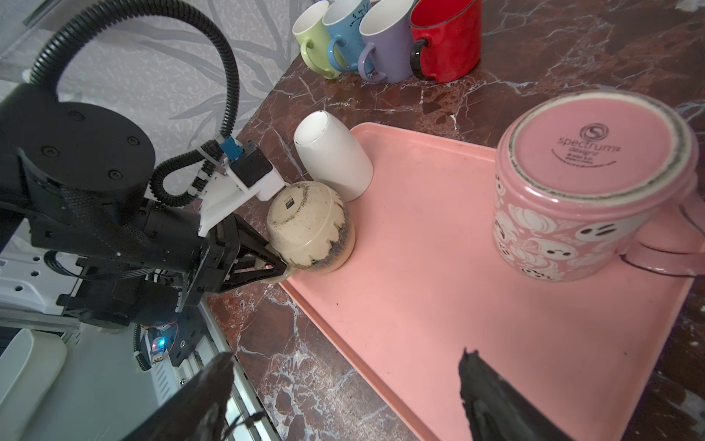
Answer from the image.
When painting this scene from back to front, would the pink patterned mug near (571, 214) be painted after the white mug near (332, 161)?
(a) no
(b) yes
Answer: b
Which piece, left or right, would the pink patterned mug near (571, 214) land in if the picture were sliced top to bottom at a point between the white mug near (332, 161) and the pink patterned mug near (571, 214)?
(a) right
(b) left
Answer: a
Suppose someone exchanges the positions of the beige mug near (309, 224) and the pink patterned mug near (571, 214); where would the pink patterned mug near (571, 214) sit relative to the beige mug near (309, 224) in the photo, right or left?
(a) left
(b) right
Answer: a
